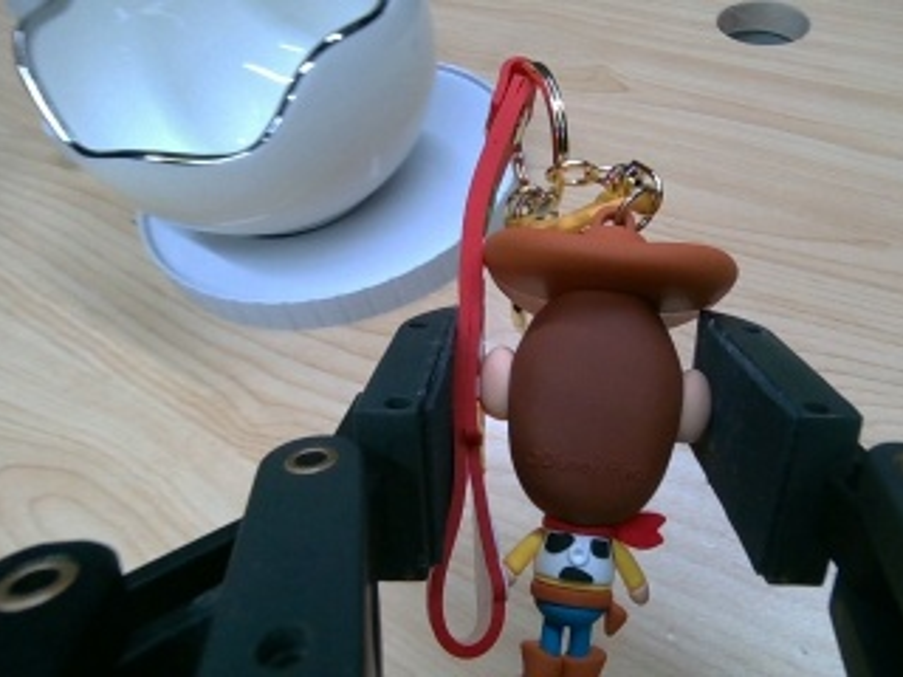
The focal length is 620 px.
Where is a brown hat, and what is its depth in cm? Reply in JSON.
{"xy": [546, 263], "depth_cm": 8.7}
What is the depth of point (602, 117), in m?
0.297
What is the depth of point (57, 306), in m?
0.251
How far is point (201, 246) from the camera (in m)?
0.245
